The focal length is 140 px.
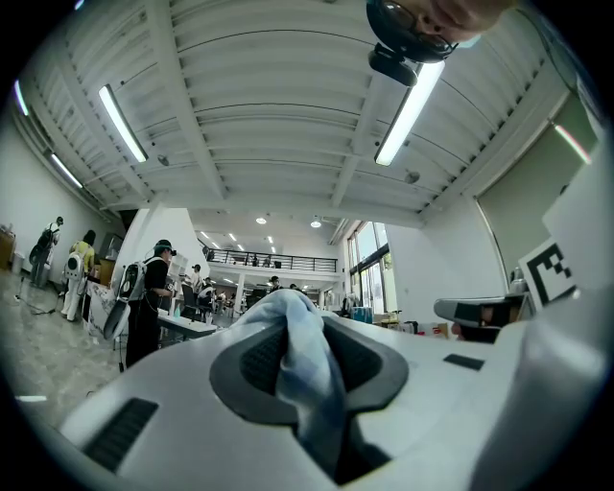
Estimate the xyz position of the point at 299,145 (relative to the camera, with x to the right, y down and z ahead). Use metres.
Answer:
(-0.074, -1.174, 1.500)

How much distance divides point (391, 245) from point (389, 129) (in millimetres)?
3292

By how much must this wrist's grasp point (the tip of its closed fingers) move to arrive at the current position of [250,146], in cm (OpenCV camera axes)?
(-67.7, -126.0, 138.9)

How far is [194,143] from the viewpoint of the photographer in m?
1.316

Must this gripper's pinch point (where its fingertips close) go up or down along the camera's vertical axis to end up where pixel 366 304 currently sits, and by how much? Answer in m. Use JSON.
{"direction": "down", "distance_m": 2.280}

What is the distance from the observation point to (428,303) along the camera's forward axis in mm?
2285

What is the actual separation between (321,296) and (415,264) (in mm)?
5714

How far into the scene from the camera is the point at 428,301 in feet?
7.511

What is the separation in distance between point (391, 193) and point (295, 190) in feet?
5.512

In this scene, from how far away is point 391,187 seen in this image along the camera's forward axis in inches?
83.09

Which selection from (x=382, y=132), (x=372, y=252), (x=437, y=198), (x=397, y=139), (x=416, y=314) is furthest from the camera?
(x=372, y=252)

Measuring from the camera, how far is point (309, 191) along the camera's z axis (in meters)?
2.356

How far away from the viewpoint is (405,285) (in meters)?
3.029

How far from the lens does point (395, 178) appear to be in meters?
1.941

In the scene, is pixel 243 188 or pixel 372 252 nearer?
pixel 243 188

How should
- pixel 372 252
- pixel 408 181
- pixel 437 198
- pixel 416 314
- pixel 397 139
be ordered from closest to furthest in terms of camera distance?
pixel 397 139 < pixel 408 181 < pixel 437 198 < pixel 416 314 < pixel 372 252

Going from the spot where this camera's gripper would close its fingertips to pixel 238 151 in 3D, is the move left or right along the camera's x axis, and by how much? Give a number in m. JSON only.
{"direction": "left", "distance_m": 0.930}

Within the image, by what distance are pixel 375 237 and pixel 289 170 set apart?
432.8 centimetres

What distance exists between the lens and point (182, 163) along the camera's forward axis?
5.617 ft

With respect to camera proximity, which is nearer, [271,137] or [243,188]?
[271,137]

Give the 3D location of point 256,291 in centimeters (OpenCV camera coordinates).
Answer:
(-108.2, 99.8, 300.9)

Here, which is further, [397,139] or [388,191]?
[388,191]

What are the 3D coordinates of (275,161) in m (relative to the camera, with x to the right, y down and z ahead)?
(-0.421, -1.170, 1.834)

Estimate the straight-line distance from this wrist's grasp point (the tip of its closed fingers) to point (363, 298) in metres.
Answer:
6.436

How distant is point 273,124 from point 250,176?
0.940 metres

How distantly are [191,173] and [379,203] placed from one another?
3380 mm

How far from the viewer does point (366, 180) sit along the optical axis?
6.748ft
